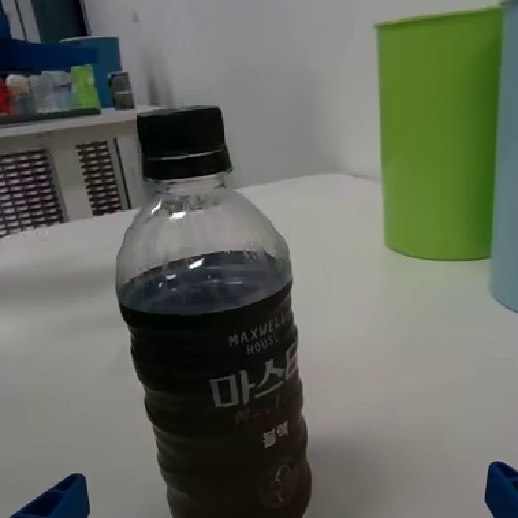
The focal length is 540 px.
Ignoring perspective, the bigger of the ribbed black cap near (x=187, y=141) and the bottle near (x=204, y=295) is the bottle.
The side of the image the lime green bin near (x=436, y=92) must move toward to reach the ribbed black cap near (x=187, y=141) is the left.
The lime green bin near (x=436, y=92), as compared with the bottle near (x=204, y=295), is found further to the right in the image.
Pushing the ribbed black cap near (x=187, y=141) to the lime green bin near (x=436, y=92) moves it, in depth from the camera, farther
Toward the bottle near (x=204, y=295), the lime green bin near (x=436, y=92) must move in the image in this vertical direction: down.
The ribbed black cap near (x=187, y=141) is the target; the vertical direction the bottle near (x=204, y=295) needs to travel in the image is up.
depth from camera, the lime green bin near (x=436, y=92) vs the bottle near (x=204, y=295): farther
